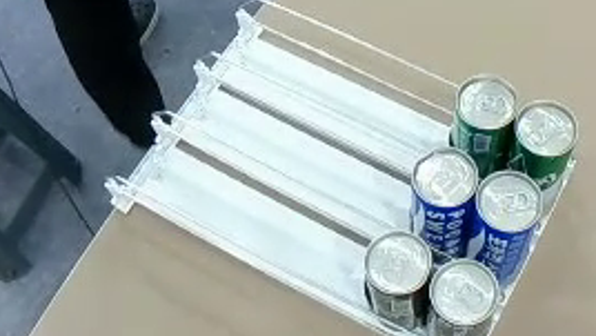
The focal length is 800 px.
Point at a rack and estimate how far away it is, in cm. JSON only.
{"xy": [296, 143], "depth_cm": 78.0}
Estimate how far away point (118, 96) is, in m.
1.554
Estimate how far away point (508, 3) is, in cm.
86.8
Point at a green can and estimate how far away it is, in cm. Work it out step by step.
Position in the image: (483, 132)
Edges: (455, 124), (512, 129)
Size in pixels = √((512 − 455)² + (129 − 124)²) = 57 px
Actual size ≈ 4.7 cm
Distance from the camera = focal length × actual size / size in pixels = 800 × 4.7 / 57 = 66.0 cm
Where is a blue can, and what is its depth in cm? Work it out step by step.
Position in the image: (443, 176)
Edges: (414, 203), (472, 203)
Size in pixels = 472 − 414 = 58 px
Actual size ≈ 4.4 cm
Distance from the camera = focal length × actual size / size in pixels = 800 × 4.4 / 58 = 60.7 cm
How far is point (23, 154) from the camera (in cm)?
176.2
